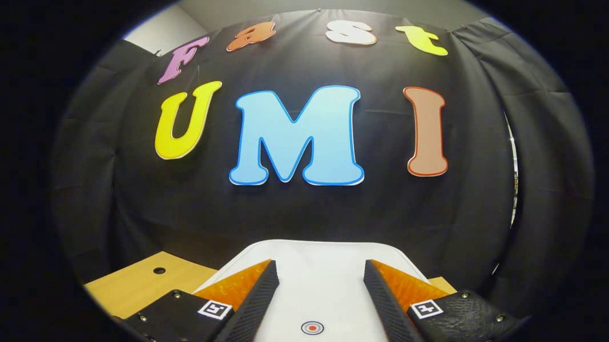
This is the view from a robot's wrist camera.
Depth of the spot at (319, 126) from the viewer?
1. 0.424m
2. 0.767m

1. 0.424m

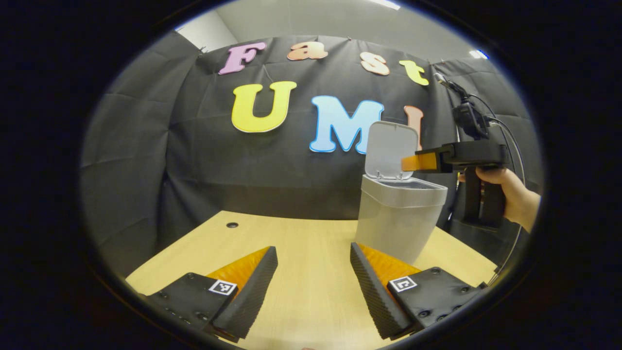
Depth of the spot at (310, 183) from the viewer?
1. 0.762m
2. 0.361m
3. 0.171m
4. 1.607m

1. 0.762m

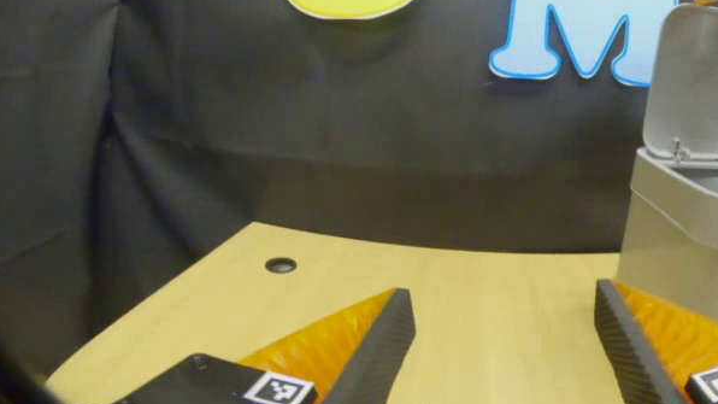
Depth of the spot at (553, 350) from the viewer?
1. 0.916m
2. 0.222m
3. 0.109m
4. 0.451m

4. 0.451m

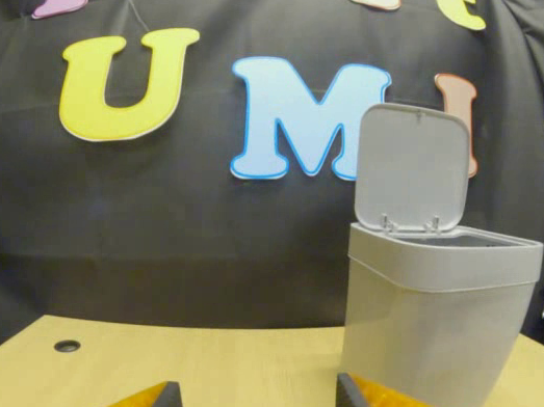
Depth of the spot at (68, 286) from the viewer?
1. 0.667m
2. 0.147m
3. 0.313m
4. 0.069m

1. 0.667m

